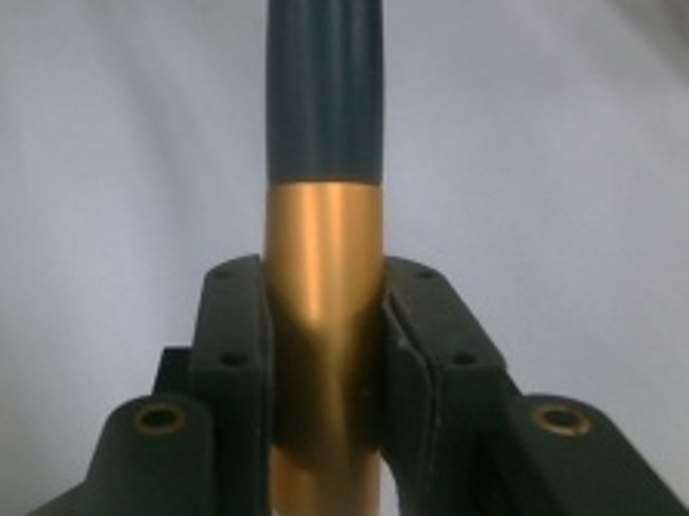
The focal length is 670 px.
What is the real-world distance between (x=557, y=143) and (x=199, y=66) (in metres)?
0.135

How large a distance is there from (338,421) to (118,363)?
140 mm

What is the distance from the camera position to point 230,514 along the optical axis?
2.78 inches

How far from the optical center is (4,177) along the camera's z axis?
0.232 meters

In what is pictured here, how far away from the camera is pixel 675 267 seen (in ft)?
0.734

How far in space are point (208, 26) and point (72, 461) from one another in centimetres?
17.5

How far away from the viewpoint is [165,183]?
233mm

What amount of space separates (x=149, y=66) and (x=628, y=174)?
0.178 meters

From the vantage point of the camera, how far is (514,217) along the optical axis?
0.756 ft

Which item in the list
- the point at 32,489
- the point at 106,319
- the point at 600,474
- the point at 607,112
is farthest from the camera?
the point at 607,112

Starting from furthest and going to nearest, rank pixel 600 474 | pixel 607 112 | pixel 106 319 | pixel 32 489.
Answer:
1. pixel 607 112
2. pixel 106 319
3. pixel 32 489
4. pixel 600 474

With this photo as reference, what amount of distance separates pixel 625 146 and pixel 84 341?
19.4 centimetres

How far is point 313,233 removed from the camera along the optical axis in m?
0.078

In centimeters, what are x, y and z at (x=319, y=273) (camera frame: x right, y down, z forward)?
(-0.3, 0.2, 7.8)

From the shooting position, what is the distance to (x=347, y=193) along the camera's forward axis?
0.078 metres

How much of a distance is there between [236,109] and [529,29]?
11.7cm

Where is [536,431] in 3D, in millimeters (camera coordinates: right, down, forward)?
(18, 17, 67)

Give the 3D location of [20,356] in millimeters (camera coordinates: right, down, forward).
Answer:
(-103, 31, 201)

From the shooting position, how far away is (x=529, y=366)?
0.207 meters

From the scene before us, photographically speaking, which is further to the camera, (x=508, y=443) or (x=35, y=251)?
(x=35, y=251)

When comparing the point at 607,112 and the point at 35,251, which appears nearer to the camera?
the point at 35,251

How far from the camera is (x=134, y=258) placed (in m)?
0.219

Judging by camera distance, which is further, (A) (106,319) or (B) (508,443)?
(A) (106,319)
